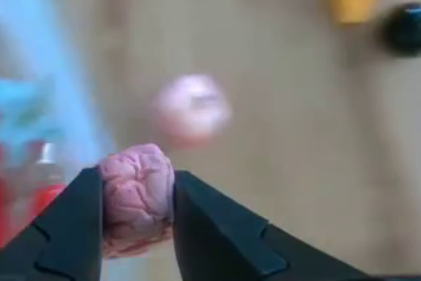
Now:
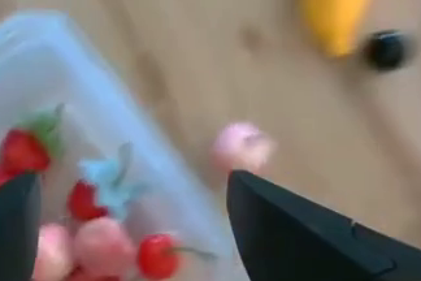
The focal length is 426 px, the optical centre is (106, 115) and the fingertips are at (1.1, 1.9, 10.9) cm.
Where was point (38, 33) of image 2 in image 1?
out of view
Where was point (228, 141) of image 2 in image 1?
[173, 95]
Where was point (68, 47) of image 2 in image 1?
out of view
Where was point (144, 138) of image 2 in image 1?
[71, 72]
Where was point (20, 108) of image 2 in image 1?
out of view
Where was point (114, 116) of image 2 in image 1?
[38, 36]
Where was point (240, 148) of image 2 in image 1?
[185, 107]
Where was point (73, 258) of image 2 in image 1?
out of view
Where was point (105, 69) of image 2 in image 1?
out of view
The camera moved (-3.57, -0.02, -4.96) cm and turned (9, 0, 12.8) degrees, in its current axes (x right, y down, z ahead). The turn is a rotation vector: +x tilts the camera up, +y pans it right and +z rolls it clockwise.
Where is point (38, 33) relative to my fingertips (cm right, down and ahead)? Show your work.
Match in image 1: out of view, so can't triangulate
Depth ≈ 21.3 cm
Right of the camera = (x - centre x) · depth / focal length = (38 - 106) · 21.3 / 426 = -3.4 cm
Down from the camera = (y - centre y) · depth / focal length = (33 - 115) · 21.3 / 426 = -4.1 cm
Offset = (right, down, depth) - fingertips = (-3.4, -4.1, 21.3) - (1.1, 1.9, 10.9) = (-4.5, -6.0, 10.4) cm
Is that point where the fingertips would close? no
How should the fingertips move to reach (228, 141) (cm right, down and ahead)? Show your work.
Match in image 1: (173, 95)
Lens distortion: small
With the camera's turn undone = (173, 95) rotated by (-9, 0, -12.8) degrees = (175, 147)
Disparity in x = 175 - 228 = -53 px
Pixels from centre = 175 - 106 = 69 px
Depth = (focal length · move right - pixels from centre · move ahead) / disparity = (426 · (-3.57) - 69 · (-4.96)) / (-53) = (-1520.82 - (-342.24)) / (-53) = -1178.58 / (-53) = 22.2 cm
Right of the camera = (x - centre x) · depth / focal length = (228 - 106) · 22.2 / 426 = 6.4 cm
Down from the camera = (y - centre y) · depth / focal length = (141 - 115) · 22.2 / 426 = 1.4 cm
Offset = (right, down, depth) - fingertips = (6.4, 1.4, 22.2) - (1.1, 1.9, 10.9) = (5.3, -0.5, 11.3) cm
Is that point where the fingertips would close? no
